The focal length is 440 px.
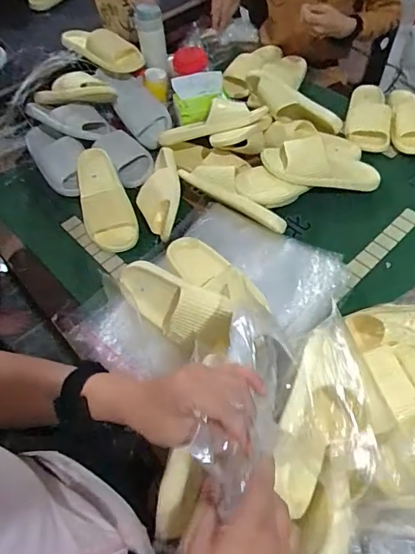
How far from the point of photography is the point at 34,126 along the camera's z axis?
3.384 feet

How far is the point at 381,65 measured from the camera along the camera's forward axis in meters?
1.283

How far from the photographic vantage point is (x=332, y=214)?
2.962ft

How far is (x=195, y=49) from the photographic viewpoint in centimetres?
104.6

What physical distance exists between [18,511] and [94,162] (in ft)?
2.548

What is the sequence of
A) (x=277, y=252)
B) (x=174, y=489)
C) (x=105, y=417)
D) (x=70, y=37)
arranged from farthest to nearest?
(x=70, y=37)
(x=277, y=252)
(x=174, y=489)
(x=105, y=417)

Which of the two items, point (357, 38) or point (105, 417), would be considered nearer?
point (105, 417)

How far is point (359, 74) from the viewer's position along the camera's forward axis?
4.271 feet

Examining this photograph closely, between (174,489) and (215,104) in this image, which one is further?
(215,104)

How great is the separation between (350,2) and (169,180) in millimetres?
677

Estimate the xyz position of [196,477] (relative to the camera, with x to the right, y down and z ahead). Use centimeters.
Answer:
(-1.2, 21.7, 47.8)

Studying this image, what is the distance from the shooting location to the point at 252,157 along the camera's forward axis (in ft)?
3.229

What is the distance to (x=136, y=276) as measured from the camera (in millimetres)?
758

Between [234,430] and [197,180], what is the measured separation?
0.590m

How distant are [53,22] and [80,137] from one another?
447 mm

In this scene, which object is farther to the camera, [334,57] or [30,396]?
[334,57]

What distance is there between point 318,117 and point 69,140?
1.854 ft

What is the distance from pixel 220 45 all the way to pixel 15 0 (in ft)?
1.925

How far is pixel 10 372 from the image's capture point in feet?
1.394

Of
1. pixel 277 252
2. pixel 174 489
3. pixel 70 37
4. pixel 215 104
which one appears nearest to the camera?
pixel 174 489

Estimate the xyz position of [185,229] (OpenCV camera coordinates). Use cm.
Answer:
(-4.5, -9.5, 88.4)

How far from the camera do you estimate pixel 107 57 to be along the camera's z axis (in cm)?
103.3

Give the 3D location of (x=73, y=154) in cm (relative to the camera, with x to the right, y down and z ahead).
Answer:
(-29.4, -26.8, 96.5)
